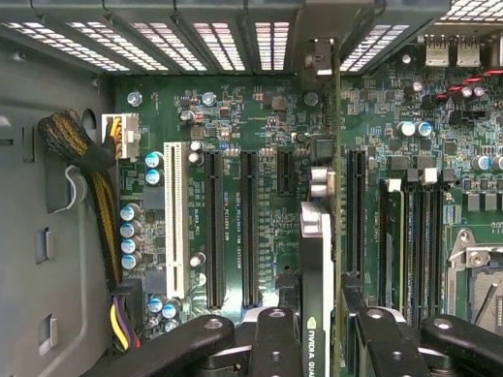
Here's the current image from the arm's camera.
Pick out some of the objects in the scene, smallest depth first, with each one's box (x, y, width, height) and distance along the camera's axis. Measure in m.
black yellow cable bundle: [38, 110, 83, 181]; 0.149 m
white PCI slot: [164, 142, 26, 156]; 0.210 m
silver capacitor: [120, 219, 21, 19]; 0.213 m
black PCIe slot: [204, 151, 22, 158]; 0.218 m
black PCIe slot: [240, 151, 20, 156]; 0.219 m
black PCIe slot: [276, 148, 20, 49]; 0.220 m
black PCIe slot: [346, 150, 20, 124]; 0.221 m
silver capacitor: [471, 155, 19, 16]; 0.222 m

